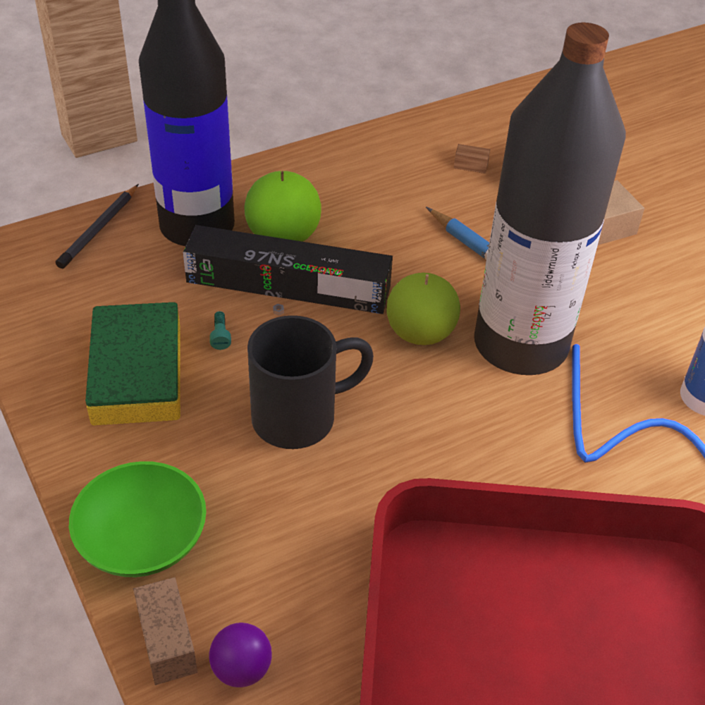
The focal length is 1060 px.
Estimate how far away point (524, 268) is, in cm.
85.6
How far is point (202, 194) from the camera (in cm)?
100.2
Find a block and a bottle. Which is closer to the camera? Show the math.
Block: at (471, 158), depth ≈ 113.5 cm
Bottle: at (550, 209), depth ≈ 80.8 cm
Depths: 80.8 < 113.5
Closer: bottle
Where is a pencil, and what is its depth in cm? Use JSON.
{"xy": [94, 228], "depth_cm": 104.6}
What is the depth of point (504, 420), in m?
0.905
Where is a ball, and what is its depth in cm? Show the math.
Pixel: (240, 655)
Edges: (240, 622), (240, 687)
Apparent span = 687 - 622 = 65 px
Physical span ≈ 4.2 cm
Depth = focal length × physical span / apparent span = 1060 × 4.2 / 65 = 68.5 cm
